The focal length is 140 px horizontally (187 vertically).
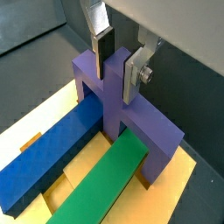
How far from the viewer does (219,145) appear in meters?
0.241

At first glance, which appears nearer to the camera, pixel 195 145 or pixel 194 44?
pixel 194 44

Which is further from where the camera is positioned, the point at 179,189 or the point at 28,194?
the point at 179,189

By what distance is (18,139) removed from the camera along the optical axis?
20.2 centimetres

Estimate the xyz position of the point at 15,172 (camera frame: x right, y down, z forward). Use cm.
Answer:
(-10.9, 5.3, 15.6)

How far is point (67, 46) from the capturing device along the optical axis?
393 millimetres

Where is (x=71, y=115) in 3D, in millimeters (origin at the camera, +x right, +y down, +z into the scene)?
(-55, 3, 197)

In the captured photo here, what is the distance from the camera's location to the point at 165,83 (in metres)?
0.279

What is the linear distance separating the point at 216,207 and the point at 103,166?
0.689ft

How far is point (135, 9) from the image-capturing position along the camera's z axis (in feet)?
0.236

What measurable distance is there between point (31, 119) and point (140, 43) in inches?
9.25

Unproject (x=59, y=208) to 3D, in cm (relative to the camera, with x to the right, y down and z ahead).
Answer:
(-5.3, 7.7, 14.3)

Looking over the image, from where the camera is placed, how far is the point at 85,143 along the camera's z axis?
20.1 centimetres

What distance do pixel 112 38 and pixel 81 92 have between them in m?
0.097

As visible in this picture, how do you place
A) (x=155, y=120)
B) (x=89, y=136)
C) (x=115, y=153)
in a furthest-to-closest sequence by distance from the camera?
(x=89, y=136), (x=115, y=153), (x=155, y=120)

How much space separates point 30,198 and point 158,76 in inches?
10.60

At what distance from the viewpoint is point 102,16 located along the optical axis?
0.399 feet

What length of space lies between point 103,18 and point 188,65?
0.617 ft

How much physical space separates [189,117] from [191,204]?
0.381ft

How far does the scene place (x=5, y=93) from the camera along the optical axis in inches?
12.04

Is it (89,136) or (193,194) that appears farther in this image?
(193,194)

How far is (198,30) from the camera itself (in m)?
0.056

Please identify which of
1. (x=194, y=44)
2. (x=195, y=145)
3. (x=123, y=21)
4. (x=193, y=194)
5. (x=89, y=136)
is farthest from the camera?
(x=123, y=21)
